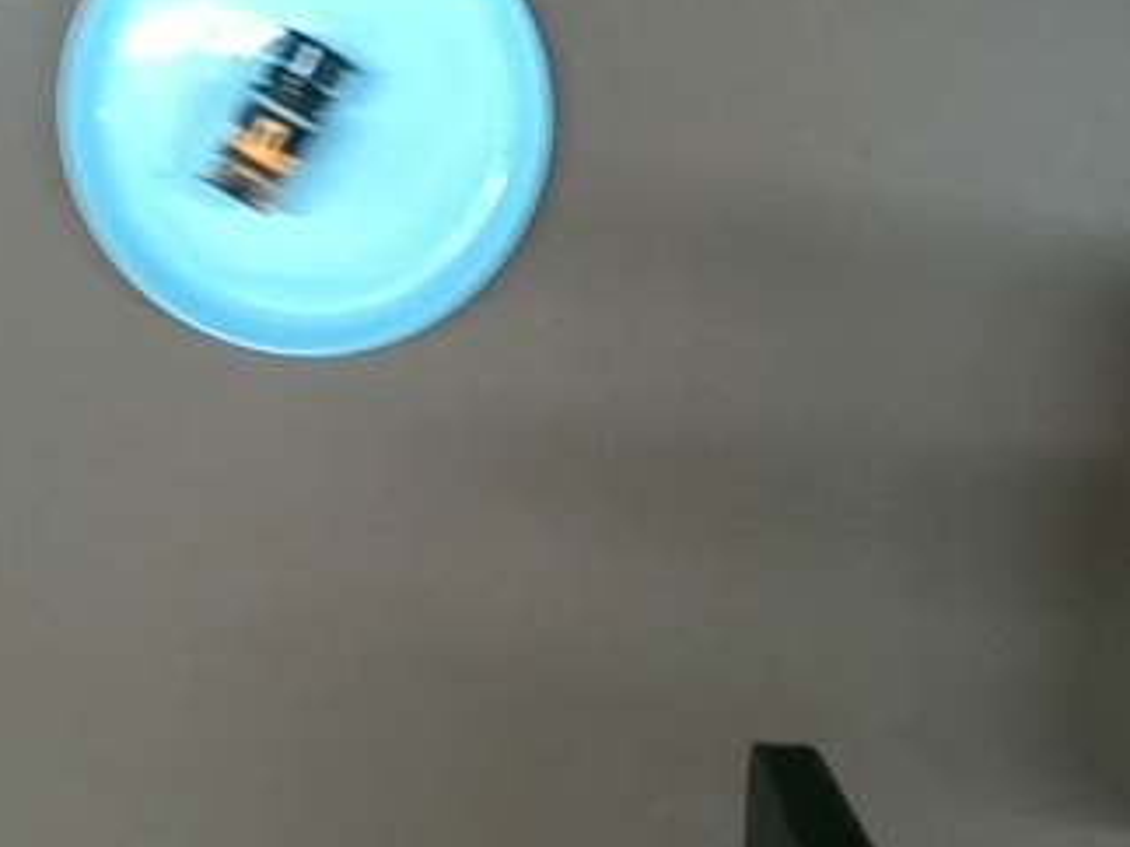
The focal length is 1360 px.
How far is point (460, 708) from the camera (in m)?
0.574
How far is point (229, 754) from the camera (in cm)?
57.6
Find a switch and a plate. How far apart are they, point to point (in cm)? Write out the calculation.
Switch: at (271, 120), depth ≈ 50.1 cm
Plate: at (425, 208), depth ≈ 53.8 cm
Difference in the image plane ≈ 6.4 cm
Depth difference = 53.8 − 50.1 = 3.7 cm
Distance = √(difference in the image plane² + depth difference²) = √(6.4² + 3.7²) = 7.4 cm
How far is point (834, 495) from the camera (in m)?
0.562
